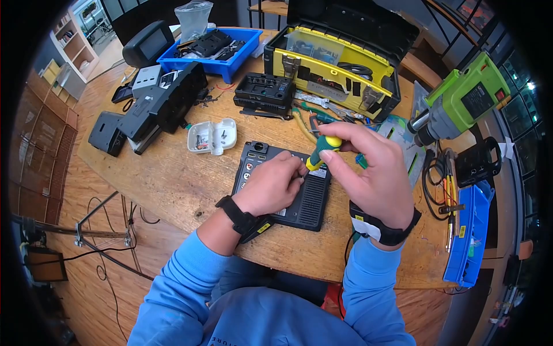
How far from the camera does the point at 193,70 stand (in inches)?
14.15

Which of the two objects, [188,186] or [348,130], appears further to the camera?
[188,186]

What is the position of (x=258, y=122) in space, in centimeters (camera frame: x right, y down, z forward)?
(-4.9, -14.2, 42.1)

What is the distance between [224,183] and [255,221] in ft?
0.485

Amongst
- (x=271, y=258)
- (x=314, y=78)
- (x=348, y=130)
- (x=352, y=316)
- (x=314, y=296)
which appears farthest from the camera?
(x=314, y=296)

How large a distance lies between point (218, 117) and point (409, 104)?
2.169 ft

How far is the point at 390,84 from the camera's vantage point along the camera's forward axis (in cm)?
38.0

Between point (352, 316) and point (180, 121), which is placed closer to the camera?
point (352, 316)

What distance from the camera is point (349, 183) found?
189 millimetres

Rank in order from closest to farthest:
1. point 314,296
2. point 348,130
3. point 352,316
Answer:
point 348,130 < point 352,316 < point 314,296

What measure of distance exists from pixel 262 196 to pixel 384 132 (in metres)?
0.370

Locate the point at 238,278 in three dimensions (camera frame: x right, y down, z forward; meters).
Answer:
(-0.133, 0.328, 0.510)

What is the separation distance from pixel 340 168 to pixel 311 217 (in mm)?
168

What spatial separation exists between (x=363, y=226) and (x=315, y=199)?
13.4 centimetres

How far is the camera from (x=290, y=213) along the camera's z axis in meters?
0.346

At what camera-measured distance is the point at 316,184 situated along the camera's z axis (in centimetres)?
35.0

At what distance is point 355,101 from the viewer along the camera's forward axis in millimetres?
398

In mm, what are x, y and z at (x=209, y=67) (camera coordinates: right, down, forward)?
(-189, -308, 387)

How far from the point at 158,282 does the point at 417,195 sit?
0.634 metres

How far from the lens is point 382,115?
39.5cm

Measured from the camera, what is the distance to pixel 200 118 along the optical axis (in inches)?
16.52

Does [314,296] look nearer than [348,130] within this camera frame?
No

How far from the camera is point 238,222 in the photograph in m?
0.247
